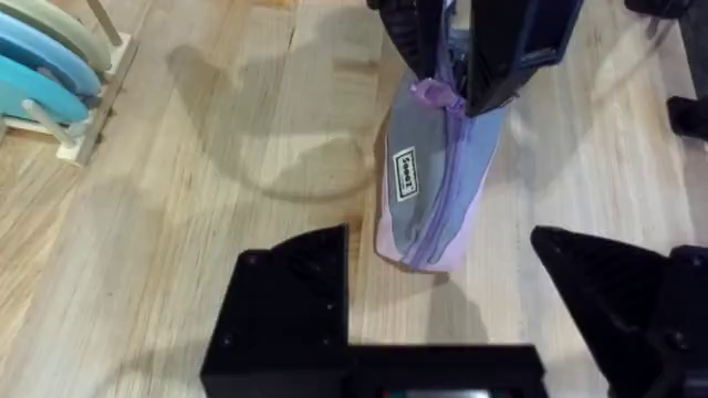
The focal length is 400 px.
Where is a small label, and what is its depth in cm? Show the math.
Position in the image: (404, 158)
Endpoints: (403, 150), (409, 198)
Size in pixels = √((409 - 403)² + (198 - 150)²) = 48 px
True size ≈ 3.6 cm
Distance from the camera = focal length · true size / size in pixels = 400 · 3.6 / 48 = 30.0 cm
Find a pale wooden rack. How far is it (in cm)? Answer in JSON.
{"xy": [77, 136], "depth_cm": 31.5}
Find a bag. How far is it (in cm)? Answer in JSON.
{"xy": [440, 143], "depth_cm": 26.5}
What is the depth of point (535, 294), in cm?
33.9
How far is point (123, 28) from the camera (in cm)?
37.6
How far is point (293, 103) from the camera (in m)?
0.372
